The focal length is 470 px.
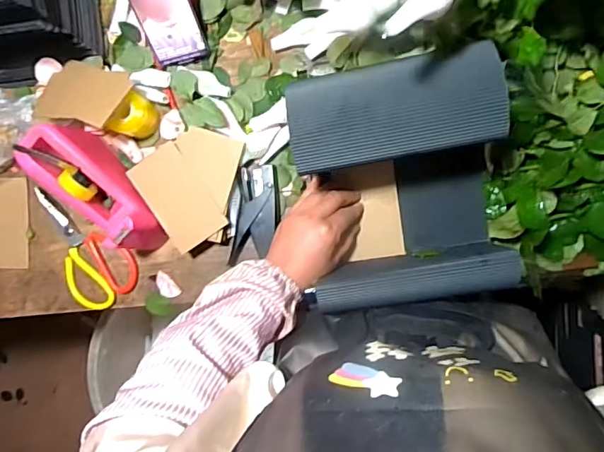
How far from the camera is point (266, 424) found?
320mm

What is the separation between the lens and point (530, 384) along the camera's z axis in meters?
0.303

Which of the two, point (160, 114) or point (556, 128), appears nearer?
point (556, 128)

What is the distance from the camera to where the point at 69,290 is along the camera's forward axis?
0.688 metres

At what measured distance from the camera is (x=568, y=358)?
3.355 feet

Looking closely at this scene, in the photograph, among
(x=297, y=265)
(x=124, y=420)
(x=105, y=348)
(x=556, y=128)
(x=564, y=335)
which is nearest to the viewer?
(x=124, y=420)

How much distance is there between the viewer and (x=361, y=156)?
47.8cm

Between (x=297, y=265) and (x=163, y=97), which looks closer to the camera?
(x=297, y=265)

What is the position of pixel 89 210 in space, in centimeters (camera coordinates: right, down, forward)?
(-28.2, -2.0, 62.4)

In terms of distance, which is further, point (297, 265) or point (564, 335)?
point (564, 335)

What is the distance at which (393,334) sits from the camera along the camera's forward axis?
0.461m

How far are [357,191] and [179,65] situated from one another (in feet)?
1.020

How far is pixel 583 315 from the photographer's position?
102.3cm

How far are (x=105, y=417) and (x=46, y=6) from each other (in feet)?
1.533

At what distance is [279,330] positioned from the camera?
0.532m

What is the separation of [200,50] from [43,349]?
1414 mm

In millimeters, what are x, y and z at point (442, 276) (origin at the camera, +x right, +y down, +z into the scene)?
(148, 53, 495)

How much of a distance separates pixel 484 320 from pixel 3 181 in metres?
0.700

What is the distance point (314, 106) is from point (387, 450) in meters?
0.320

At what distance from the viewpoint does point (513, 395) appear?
29.1 centimetres

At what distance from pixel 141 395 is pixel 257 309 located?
0.139 metres

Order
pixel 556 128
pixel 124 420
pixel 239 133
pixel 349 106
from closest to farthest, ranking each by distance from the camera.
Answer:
pixel 124 420, pixel 349 106, pixel 556 128, pixel 239 133

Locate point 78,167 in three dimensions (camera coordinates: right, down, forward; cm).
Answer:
(-28.6, -7.5, 60.1)
